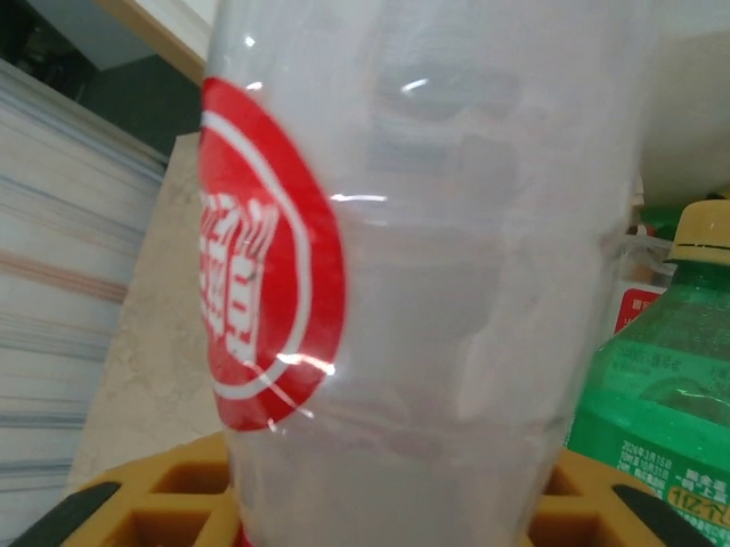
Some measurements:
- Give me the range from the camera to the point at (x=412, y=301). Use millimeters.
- about 52 mm
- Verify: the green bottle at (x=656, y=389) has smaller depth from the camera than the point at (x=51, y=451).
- yes
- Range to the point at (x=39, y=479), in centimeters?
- about 72.1 cm
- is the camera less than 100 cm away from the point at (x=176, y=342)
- yes
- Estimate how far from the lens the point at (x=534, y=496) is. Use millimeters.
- about 61 mm
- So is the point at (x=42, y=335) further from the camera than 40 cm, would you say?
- yes
